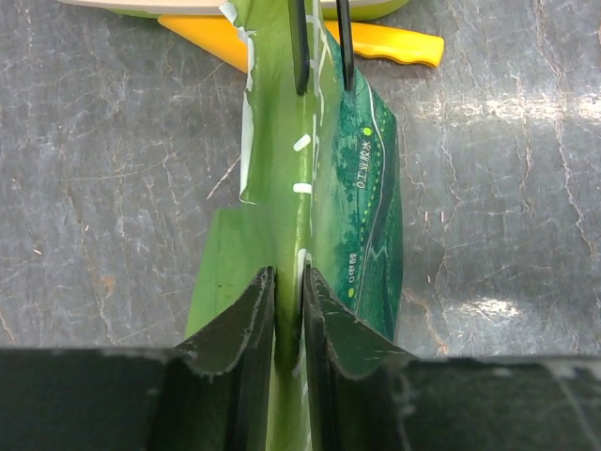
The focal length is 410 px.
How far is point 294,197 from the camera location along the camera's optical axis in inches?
5.59

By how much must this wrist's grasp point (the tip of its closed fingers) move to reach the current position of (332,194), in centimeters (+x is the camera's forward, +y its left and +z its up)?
(3.8, -1.9, 3.3)

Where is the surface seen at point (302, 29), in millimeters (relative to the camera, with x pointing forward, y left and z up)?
(139, -1, 67)

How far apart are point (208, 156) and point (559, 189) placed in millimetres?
294

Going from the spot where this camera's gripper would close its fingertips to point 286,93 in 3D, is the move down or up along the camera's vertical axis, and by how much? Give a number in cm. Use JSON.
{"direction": "up", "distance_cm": 6.7}

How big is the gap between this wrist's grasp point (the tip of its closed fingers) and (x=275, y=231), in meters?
0.02

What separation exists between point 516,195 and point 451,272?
0.256ft

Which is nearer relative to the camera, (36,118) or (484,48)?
(484,48)

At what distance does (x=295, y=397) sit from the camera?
127 millimetres

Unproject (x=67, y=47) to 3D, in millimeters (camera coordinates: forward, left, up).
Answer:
(408, 239, 182)

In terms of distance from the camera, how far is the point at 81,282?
40.3 cm

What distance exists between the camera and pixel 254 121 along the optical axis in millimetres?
155

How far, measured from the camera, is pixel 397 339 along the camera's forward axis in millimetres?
338

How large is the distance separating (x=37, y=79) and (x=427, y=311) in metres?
0.45

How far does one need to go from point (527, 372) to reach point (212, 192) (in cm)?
35.7

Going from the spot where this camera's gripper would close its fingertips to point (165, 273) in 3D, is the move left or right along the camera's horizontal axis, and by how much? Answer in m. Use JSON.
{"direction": "left", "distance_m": 0.124}

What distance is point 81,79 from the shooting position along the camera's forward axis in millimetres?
404

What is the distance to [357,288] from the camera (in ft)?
0.70

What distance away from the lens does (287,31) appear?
151 mm

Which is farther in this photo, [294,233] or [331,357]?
[294,233]

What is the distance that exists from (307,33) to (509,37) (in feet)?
0.85

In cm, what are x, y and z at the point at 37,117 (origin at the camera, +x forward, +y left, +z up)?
(41.5, 27.5, 11.2)

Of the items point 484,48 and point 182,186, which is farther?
point 182,186

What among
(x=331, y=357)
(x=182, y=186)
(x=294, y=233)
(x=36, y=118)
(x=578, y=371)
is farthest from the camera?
(x=36, y=118)

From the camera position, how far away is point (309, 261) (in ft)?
0.46

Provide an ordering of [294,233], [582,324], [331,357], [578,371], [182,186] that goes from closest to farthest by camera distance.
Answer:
[578,371], [331,357], [294,233], [582,324], [182,186]

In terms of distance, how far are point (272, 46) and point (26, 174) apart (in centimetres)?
38.3
